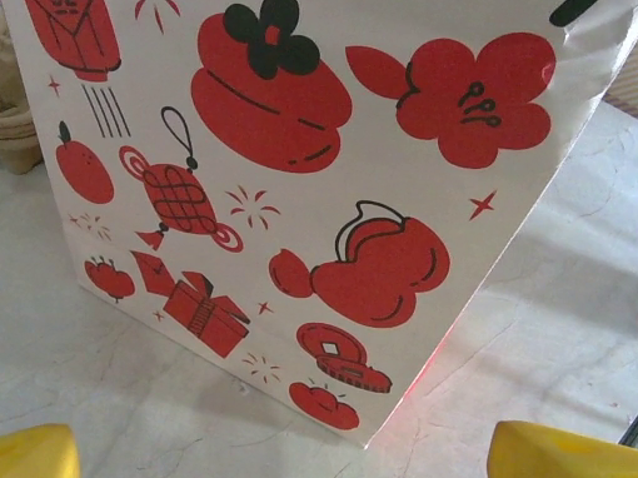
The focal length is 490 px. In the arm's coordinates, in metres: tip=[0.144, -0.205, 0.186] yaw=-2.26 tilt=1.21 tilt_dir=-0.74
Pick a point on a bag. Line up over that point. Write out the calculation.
Bag: at (300, 153)
Going straight down, the gripper lands: below the image
Gap right in the image ≈ 0.008 m
Gap up in the image ≈ 0.101 m
Image right, in the arm's axes = (cos(yaw), sin(yaw)) = (cos(-2.26), sin(-2.26)) = (-0.636, -0.772)
Image up, in the arm's axes = (-sin(yaw), cos(yaw)) = (0.772, -0.636)
Move = gap right × image right + gap up × image up = 0.008 × (-0.636, -0.772) + 0.101 × (0.772, -0.636) = (0.073, -0.070) m
Goal = tip + move = (0.144, -0.205) + (0.073, -0.070) = (0.217, -0.275) m
Length of the move = √(0.073² + (-0.070)²) = 0.101 m
Lined up already (within 0.02 m)? 0.101 ≥ 0.02, so no
